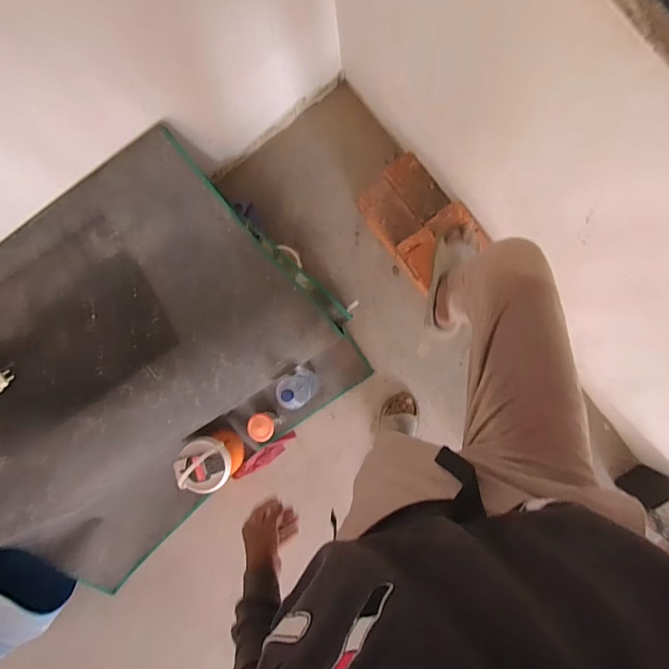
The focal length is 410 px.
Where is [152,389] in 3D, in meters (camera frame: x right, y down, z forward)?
(-0.449, 0.135, 1.001)

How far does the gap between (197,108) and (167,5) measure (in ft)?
0.832

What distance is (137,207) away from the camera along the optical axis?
0.983m

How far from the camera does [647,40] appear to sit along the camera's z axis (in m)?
0.415

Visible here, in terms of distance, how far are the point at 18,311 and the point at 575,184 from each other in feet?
4.004

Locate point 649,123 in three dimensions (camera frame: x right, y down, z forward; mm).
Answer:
(373, -249, 480)

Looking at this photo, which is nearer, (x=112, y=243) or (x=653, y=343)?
(x=653, y=343)

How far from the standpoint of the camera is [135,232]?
1006mm

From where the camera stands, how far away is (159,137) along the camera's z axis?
0.928m

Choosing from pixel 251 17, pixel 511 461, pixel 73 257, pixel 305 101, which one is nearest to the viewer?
pixel 511 461

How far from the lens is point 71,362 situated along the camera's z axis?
979 mm

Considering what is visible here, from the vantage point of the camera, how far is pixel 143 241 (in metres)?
1.018

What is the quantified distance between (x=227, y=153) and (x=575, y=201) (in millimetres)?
917

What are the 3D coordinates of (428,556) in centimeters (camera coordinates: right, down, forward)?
(7.2, 17.0, 31.2)

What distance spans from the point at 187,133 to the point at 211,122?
70 millimetres

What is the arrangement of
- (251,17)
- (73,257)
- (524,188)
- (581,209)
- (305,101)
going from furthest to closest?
(305,101) → (73,257) → (251,17) → (524,188) → (581,209)

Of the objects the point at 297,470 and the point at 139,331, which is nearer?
the point at 139,331

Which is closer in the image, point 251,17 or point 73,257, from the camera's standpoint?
point 251,17

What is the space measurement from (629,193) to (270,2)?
806mm

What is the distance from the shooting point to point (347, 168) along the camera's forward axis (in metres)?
1.215

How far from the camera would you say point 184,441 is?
1.167 meters

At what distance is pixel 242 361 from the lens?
3.447 ft

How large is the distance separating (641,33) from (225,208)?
35.15 inches
